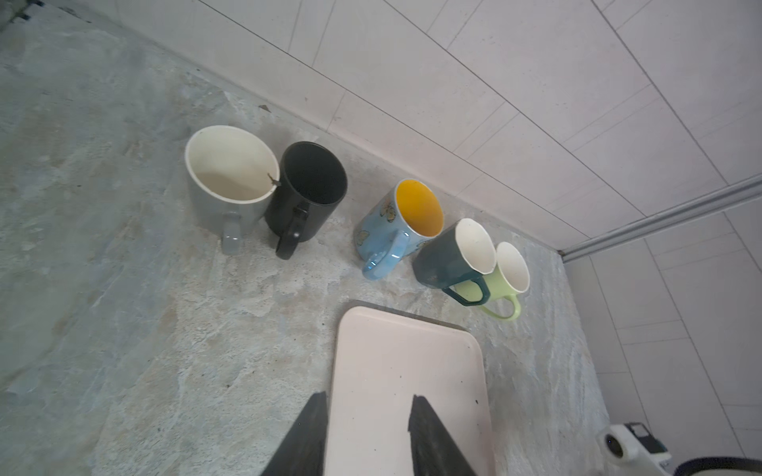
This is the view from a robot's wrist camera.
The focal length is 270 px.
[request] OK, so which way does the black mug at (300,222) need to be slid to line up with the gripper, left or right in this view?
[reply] right
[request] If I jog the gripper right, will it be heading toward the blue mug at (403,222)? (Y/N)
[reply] Y
